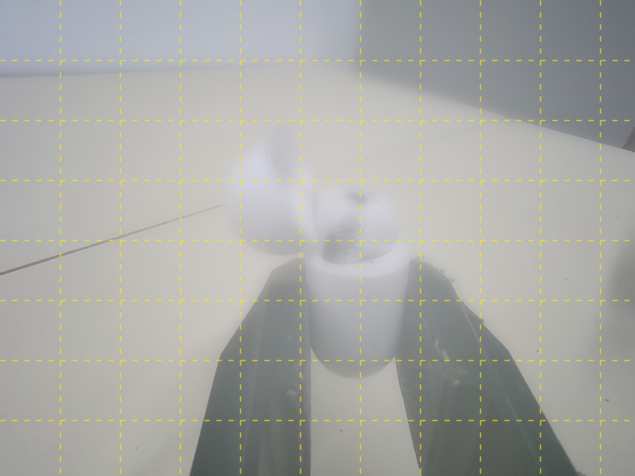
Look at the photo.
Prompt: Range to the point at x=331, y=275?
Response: Approximately 6.9 centimeters

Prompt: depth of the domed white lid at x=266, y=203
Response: Approximately 6.6 centimeters

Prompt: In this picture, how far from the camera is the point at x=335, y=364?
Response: Approximately 7.9 centimeters

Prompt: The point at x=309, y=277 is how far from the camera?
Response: Approximately 7.4 centimeters

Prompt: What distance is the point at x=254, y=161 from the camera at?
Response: Approximately 6.8 centimeters

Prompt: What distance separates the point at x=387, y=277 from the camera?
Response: Approximately 6.9 centimeters

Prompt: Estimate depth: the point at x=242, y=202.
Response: Approximately 6.8 centimeters

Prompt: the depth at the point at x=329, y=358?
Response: Approximately 7.9 centimeters

